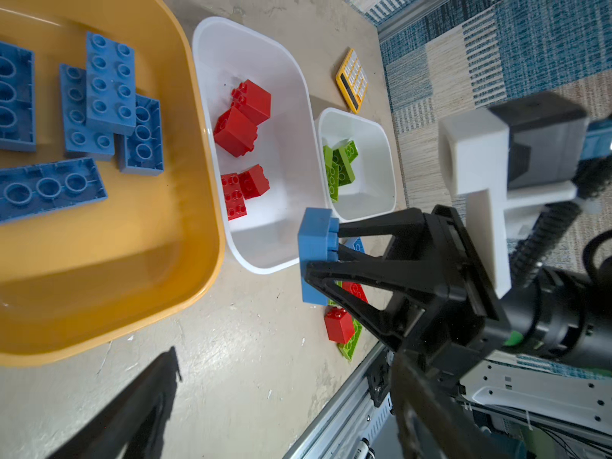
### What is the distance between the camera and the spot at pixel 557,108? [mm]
109

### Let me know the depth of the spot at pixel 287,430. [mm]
350

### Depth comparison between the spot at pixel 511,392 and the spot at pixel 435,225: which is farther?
spot at pixel 511,392

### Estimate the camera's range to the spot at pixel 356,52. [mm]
614

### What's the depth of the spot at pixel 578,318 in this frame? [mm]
163

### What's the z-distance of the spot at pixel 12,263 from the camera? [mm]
163

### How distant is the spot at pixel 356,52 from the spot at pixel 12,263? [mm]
695

